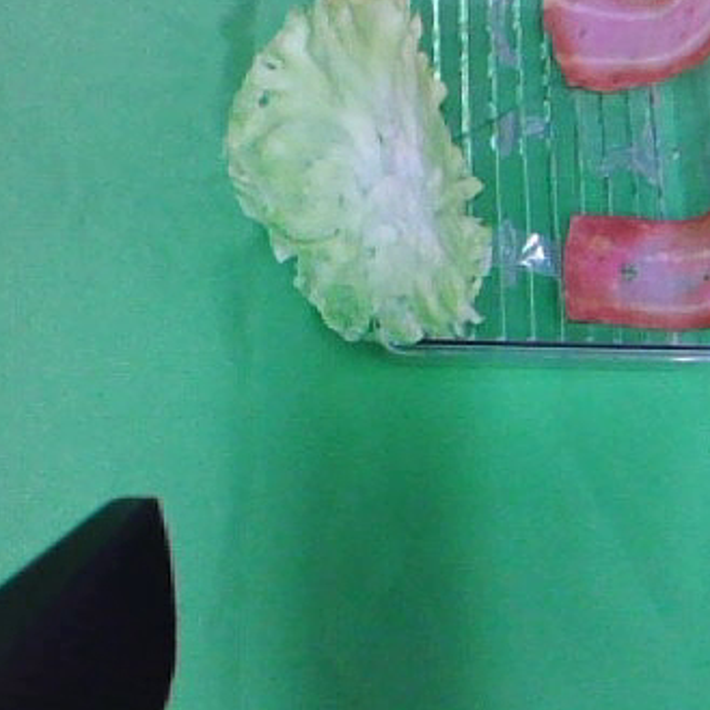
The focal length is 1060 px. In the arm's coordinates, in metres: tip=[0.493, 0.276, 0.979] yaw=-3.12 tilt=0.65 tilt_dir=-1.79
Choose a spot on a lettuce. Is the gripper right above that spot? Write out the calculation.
Lettuce: pixel (357, 171)
Where the gripper would land: (318, 566)
Error right in the picture ≈ 0.002 m
Error up in the picture ≈ 0.119 m
Picture right, in the arm's axes = (cos(yaw), sin(yaw)) = (cos(-3.12), sin(-3.12)) = (-1.000, -0.022)
Picture up, in the arm's axes = (-sin(yaw), cos(yaw)) = (0.022, -1.000)
Move = error right × picture right + error up × picture up = 0.002 × (-1.000, -0.022) + 0.119 × (0.022, -1.000) = (0.001, -0.119) m
New position = tip + move = (0.493, 0.276) + (0.001, -0.119) = (0.494, 0.157) m
Distance to move = √(0.001² + (-0.119)²) = 0.119 m
Lined up (within 0.02 m)? 0.119 ≥ 0.02, so no
